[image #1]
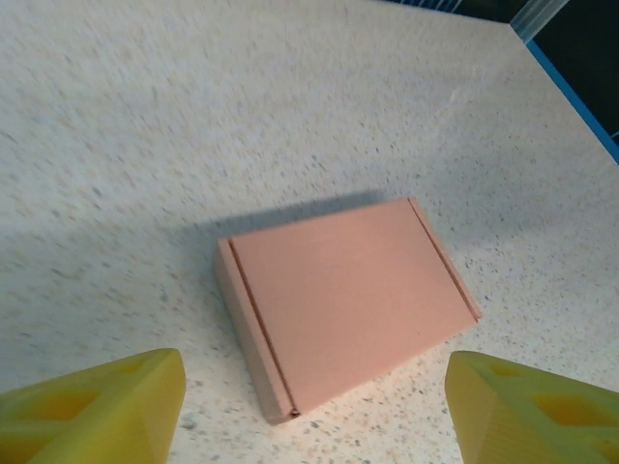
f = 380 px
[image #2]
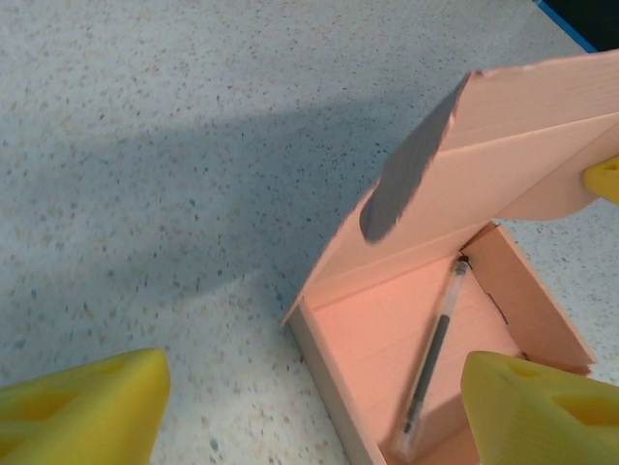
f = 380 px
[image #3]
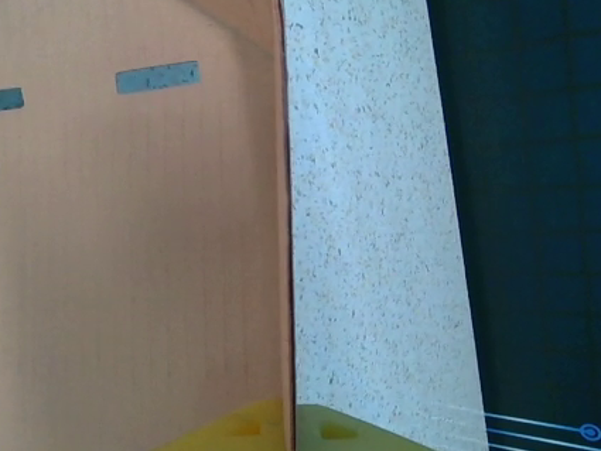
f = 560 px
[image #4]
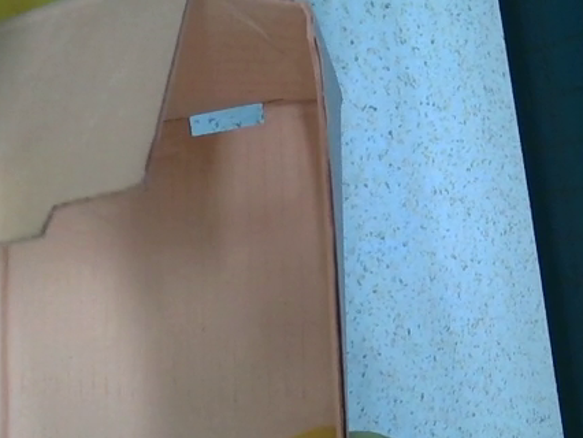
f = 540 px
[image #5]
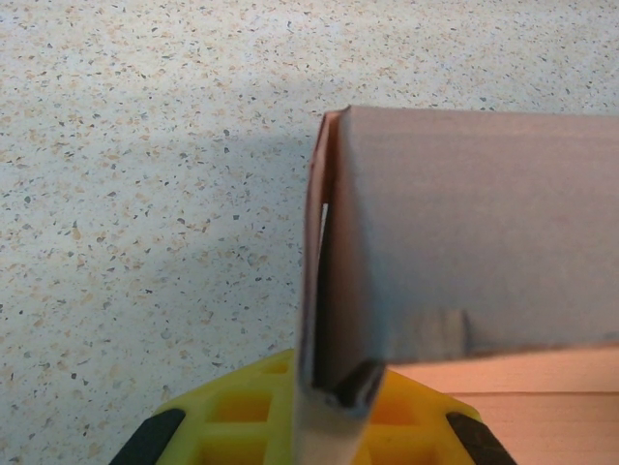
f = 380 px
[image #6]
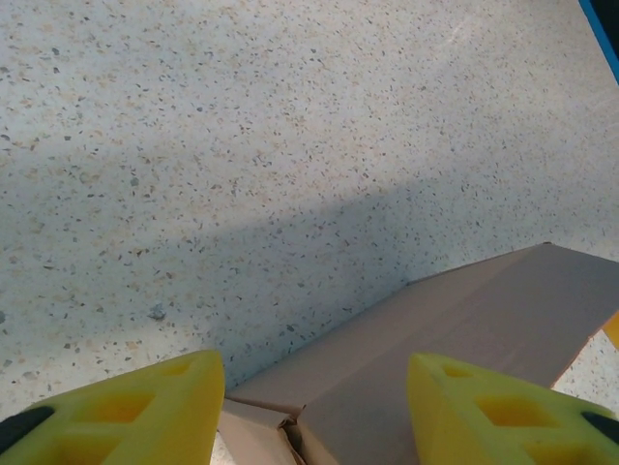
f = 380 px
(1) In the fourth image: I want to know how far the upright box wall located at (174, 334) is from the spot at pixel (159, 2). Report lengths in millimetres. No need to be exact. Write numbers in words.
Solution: Eighty-three millimetres
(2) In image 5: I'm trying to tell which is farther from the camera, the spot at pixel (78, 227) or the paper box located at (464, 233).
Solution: The spot at pixel (78, 227)
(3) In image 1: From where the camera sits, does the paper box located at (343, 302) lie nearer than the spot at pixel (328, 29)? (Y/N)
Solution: Y
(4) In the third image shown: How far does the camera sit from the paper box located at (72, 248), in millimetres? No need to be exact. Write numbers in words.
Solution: One hundred fifty-six millimetres
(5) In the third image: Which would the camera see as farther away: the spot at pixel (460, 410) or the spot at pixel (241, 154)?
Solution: The spot at pixel (460, 410)
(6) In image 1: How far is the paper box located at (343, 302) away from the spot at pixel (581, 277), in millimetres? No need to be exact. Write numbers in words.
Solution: Three hundred ten millimetres
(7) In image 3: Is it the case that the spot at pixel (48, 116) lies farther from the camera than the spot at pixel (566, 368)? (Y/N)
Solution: N
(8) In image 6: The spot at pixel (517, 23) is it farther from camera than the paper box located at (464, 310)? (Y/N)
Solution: Y
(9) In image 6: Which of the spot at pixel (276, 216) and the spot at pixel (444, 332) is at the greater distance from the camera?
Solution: The spot at pixel (276, 216)
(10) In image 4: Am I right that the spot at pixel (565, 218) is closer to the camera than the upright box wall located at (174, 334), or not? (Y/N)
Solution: N
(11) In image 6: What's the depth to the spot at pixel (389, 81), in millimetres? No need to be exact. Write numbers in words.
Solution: Three hundred seventeen millimetres
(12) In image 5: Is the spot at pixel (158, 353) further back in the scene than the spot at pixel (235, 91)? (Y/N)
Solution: N
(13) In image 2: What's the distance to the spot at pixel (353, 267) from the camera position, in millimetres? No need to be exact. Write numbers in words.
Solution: One hundred ninety-seven millimetres
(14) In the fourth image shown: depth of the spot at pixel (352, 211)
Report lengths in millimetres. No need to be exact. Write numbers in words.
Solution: Two hundred seventy millimetres
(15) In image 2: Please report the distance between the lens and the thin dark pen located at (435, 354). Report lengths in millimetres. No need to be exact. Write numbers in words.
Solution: Two hundred thirty-three millimetres
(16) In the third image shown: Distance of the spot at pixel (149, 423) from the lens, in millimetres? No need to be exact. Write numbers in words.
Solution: One hundred fifty millimetres
